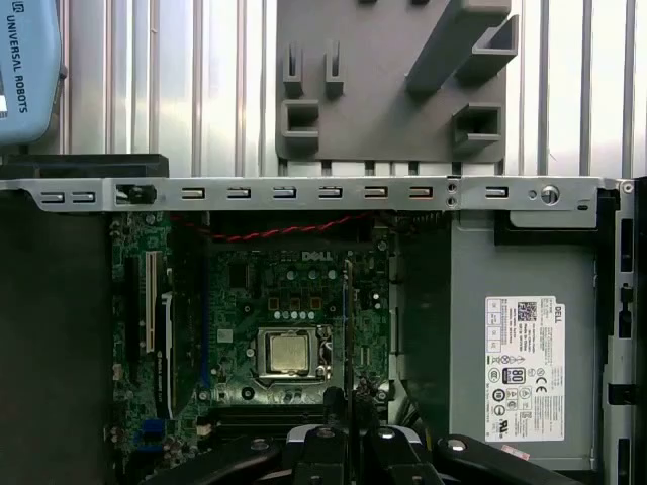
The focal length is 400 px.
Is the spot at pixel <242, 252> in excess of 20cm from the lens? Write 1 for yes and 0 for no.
1
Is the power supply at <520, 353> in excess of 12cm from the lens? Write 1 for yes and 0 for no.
1
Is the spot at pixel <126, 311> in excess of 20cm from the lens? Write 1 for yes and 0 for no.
1
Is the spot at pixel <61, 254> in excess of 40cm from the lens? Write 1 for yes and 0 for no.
0
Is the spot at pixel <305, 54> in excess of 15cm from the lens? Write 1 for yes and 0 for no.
1
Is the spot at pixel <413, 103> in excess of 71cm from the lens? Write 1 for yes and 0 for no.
0
